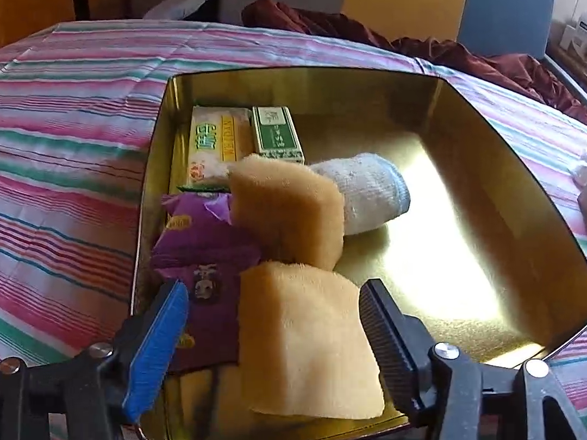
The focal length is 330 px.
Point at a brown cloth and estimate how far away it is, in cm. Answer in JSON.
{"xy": [519, 73], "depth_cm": 56.0}
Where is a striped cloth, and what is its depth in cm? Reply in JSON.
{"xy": [3, 188], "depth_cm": 23.1}
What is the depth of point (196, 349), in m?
0.14
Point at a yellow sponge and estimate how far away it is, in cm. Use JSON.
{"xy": [287, 205], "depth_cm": 14.9}
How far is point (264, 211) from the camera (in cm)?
15.8
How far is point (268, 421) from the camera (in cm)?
14.0
